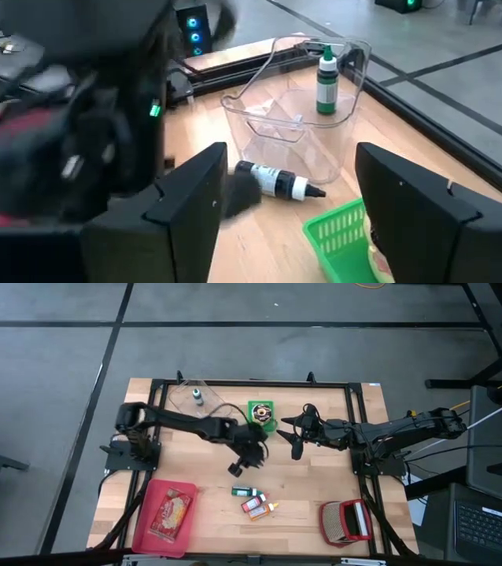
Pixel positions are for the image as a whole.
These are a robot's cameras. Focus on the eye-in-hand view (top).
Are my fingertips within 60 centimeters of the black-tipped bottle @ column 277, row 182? yes
